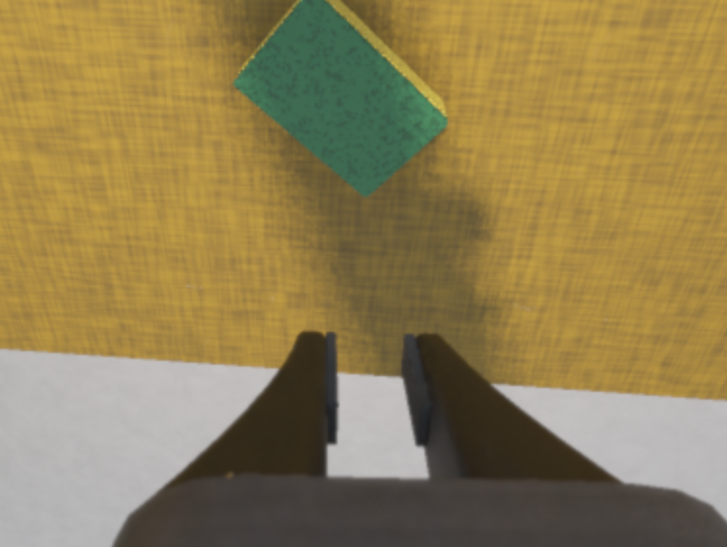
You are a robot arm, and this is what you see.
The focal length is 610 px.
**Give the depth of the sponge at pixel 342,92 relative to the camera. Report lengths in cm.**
35.8 cm

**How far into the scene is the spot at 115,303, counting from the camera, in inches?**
19.9 in

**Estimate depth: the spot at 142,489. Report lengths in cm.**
210.8 cm

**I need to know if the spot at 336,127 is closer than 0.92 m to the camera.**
yes

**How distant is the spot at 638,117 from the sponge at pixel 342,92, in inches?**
7.7 in

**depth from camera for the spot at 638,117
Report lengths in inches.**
15.9 in

